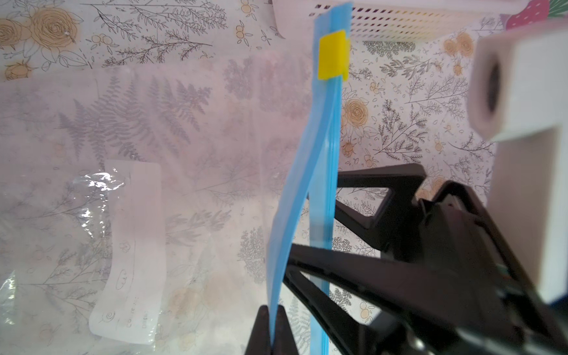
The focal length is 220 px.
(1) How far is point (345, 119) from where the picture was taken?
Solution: 0.326 m
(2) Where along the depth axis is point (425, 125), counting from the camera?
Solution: 0.374 m
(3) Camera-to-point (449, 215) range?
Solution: 0.113 m
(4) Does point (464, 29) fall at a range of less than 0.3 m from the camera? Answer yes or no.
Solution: No
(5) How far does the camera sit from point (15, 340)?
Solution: 0.176 m
